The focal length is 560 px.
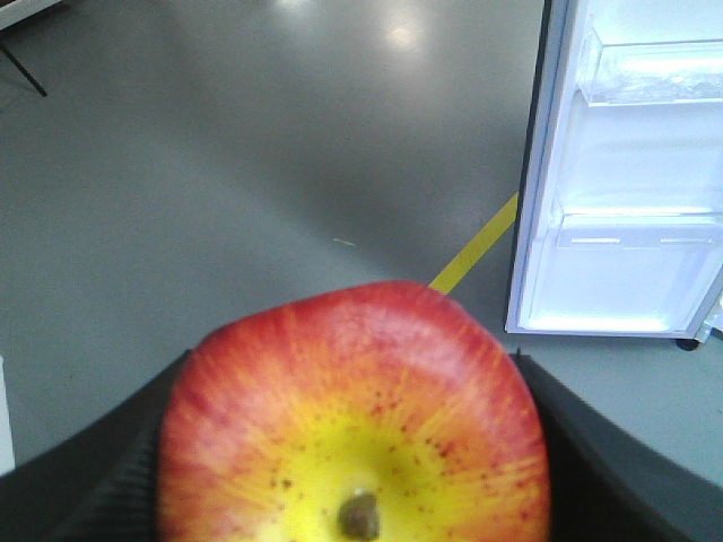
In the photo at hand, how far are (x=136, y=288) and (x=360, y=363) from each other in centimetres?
158.0

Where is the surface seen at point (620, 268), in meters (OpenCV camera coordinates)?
(0.481, 0.031, 1.048)

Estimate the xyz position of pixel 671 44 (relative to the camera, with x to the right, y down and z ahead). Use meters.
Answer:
(0.391, -0.262, 0.713)

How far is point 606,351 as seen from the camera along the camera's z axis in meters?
1.25

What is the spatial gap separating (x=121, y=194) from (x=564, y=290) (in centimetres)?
140.9

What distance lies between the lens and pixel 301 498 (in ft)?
0.28

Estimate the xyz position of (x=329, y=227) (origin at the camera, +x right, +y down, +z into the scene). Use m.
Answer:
(-0.096, -0.070, 1.620)

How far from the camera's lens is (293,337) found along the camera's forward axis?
0.09m

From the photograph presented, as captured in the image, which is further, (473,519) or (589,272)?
(589,272)

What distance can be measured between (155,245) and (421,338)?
167.2 centimetres

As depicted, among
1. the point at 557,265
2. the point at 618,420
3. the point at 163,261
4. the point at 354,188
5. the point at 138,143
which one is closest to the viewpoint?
the point at 557,265

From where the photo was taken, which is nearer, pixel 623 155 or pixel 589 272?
pixel 623 155

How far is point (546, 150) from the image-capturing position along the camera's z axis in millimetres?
847

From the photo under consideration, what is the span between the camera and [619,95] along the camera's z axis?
0.70 meters

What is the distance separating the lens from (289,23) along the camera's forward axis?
2546mm

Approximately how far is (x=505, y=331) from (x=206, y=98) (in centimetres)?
153.0

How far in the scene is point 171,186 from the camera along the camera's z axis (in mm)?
1829

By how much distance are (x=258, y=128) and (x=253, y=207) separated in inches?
16.72

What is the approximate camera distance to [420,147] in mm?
1831

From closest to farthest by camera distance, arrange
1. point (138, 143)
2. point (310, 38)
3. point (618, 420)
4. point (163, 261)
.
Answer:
point (618, 420), point (163, 261), point (138, 143), point (310, 38)

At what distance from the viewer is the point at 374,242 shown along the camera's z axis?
1563mm

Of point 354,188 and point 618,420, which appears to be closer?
point 618,420

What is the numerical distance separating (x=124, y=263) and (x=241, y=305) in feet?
1.34
